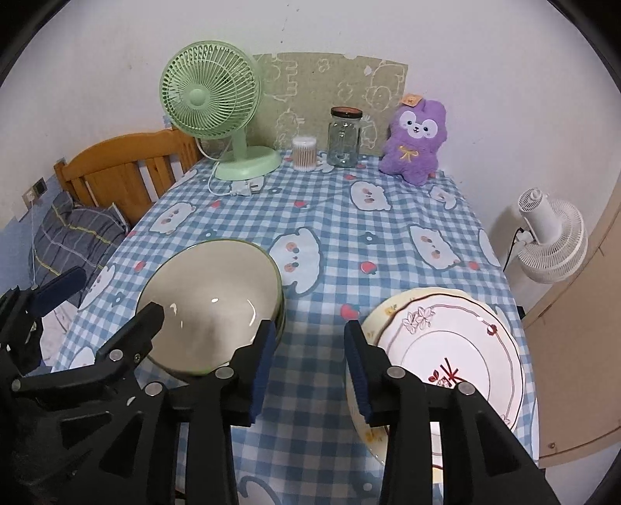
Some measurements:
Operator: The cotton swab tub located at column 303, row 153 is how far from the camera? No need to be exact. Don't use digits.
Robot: Forty-eight centimetres
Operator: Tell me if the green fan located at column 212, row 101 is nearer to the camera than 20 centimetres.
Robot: No
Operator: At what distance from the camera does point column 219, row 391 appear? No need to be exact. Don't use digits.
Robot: Seven centimetres
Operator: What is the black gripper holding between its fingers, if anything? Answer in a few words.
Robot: Nothing
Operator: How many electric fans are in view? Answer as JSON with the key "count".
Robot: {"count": 2}
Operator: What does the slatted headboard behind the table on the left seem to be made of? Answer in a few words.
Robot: Wood
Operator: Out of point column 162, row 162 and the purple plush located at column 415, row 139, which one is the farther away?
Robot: Point column 162, row 162
